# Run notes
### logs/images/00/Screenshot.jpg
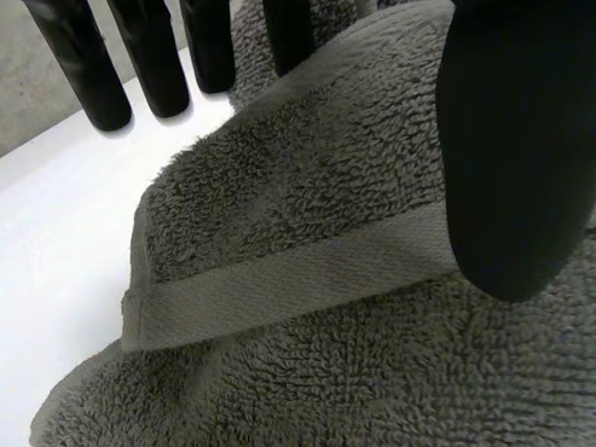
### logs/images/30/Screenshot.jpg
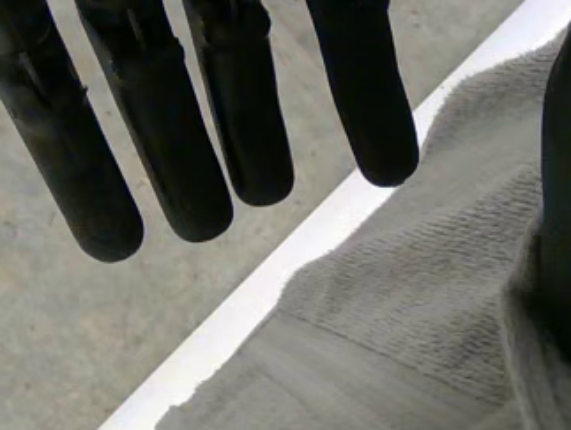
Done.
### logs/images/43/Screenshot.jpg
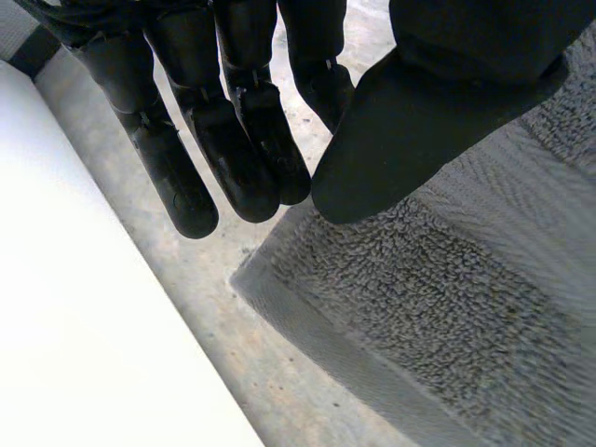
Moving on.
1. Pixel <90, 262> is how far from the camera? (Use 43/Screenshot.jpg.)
Pixel <90, 262> sits about 0.563m away.
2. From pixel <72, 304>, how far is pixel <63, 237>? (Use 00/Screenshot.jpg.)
Straight line: 0.088m.
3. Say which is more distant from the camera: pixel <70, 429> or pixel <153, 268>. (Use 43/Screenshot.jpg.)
Pixel <153, 268>, it's more distant.
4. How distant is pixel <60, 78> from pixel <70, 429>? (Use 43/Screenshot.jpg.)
It comes to 0.850m.
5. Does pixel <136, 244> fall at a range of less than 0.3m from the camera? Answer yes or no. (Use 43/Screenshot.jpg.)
no
